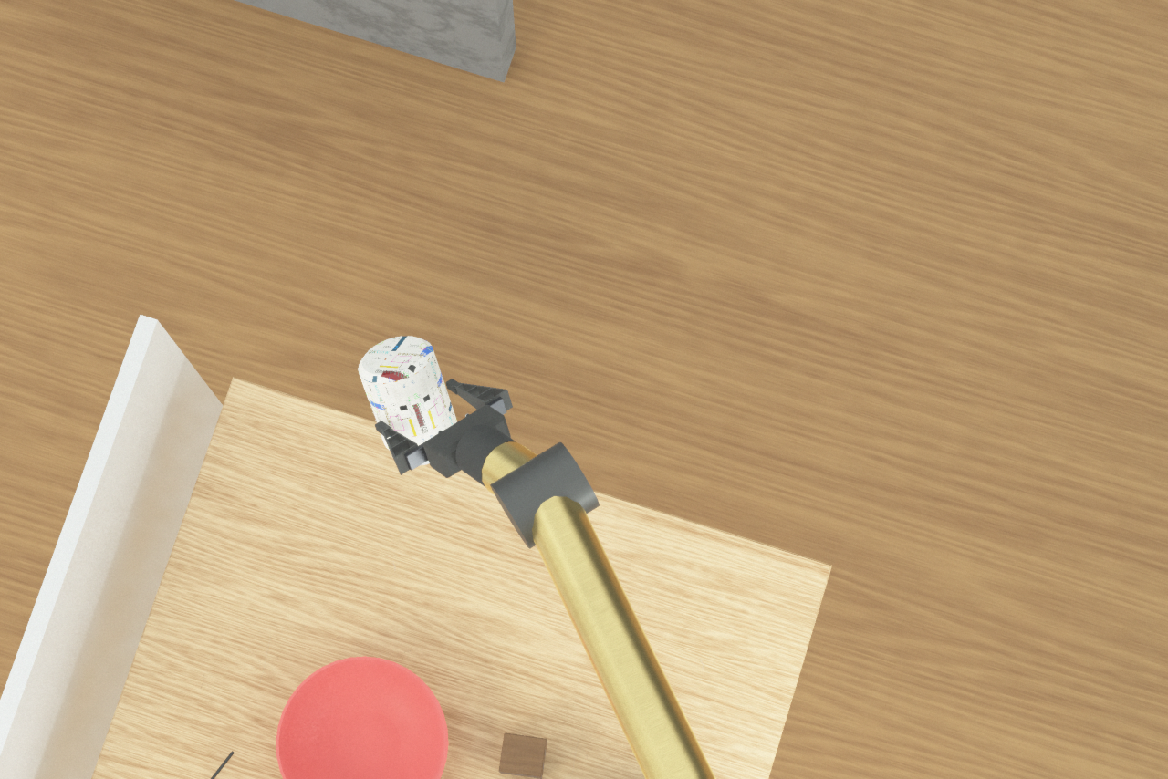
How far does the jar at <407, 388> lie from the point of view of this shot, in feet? 8.1
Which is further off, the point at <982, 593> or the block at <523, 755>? point at <982, 593>
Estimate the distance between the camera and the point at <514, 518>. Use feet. 7.5
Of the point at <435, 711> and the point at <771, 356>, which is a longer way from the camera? point at <771, 356>
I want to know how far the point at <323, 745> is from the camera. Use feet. 8.8
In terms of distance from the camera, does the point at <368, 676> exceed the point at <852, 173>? No
